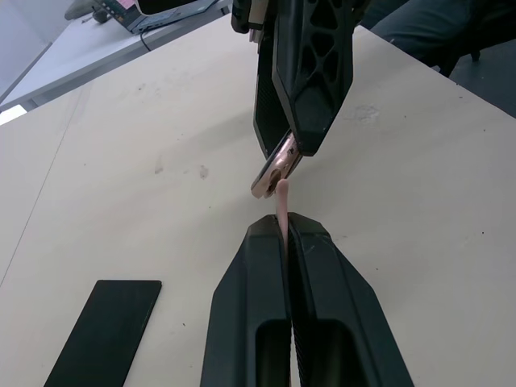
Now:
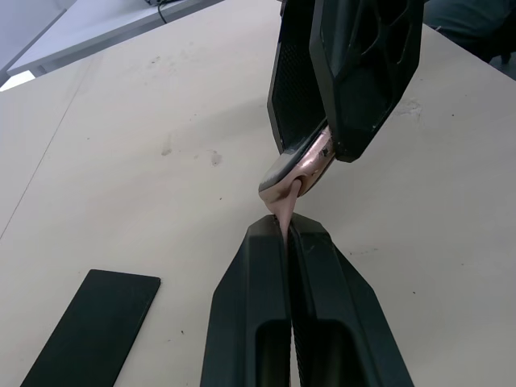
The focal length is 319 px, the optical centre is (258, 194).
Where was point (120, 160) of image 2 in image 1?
[116, 182]
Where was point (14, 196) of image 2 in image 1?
[19, 223]
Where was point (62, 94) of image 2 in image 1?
[56, 125]
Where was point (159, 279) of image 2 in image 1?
[160, 282]
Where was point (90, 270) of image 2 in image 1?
[97, 281]
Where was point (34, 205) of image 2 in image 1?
[39, 230]
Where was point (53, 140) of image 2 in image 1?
[51, 169]
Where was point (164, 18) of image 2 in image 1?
[147, 46]
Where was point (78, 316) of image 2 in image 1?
[90, 321]
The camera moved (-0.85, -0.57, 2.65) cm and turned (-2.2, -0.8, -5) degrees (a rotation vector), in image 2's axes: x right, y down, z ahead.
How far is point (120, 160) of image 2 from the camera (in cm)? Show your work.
Same point in image 1: (116, 182)
Lens distortion: small
With the camera's turn undone = (116, 182) rotated by (2.2, 0.8, 5) degrees = (123, 158)
Shift in x = 123 - 120 = 3 px, too small to triangulate
Depth ≈ 29.1 cm
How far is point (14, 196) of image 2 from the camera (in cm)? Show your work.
Same point in image 1: (19, 223)
Lens distortion: small
With the camera's turn undone = (19, 223) rotated by (2.2, 0.8, 5) degrees = (25, 190)
Shift in x = 25 - 14 = 11 px
Pixels from centre = 25 - 258 = -233 px
Depth = (focal length * move right - pixels from centre * move ahead) / shift = (319 * (-0.85) - (-233) * 2.65) / 11 = (-271.15 - (-617.45)) / 11 = 346.3 / 11 = 31.5 cm
